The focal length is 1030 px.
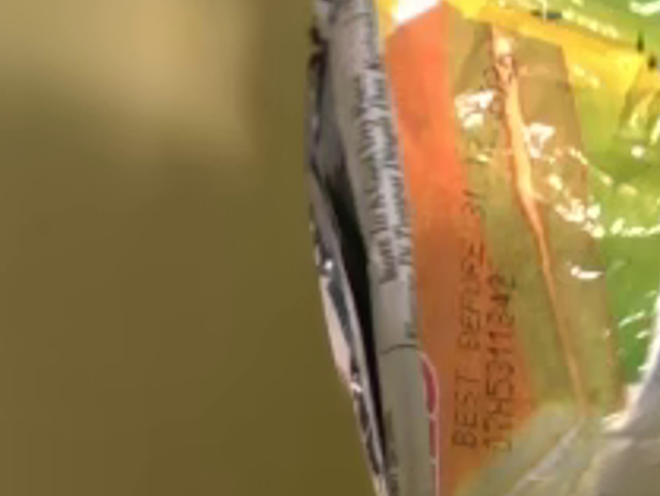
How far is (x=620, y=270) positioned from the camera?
0.376 feet

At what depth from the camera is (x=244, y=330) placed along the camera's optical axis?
0.14 metres

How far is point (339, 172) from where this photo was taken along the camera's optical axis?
11.2cm

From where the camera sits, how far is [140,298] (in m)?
0.14

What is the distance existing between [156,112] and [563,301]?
0.199 ft

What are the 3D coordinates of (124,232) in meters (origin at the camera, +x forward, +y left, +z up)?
(0.136, 0.026, 0.002)

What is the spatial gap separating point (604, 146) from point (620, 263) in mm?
15

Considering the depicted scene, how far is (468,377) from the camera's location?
10.9cm

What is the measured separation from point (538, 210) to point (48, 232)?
6.3 centimetres

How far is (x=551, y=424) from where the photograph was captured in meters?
0.11

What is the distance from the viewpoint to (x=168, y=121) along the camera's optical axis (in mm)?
140

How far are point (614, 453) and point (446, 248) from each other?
1.13 inches

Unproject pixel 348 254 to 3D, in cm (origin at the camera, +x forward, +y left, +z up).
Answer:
(10.9, -0.2, -0.1)

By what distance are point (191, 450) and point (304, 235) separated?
0.03 meters

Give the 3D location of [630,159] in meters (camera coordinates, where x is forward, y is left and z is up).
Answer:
(0.120, -0.036, 0.010)

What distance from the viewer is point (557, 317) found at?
112 mm

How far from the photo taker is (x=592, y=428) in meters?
0.11
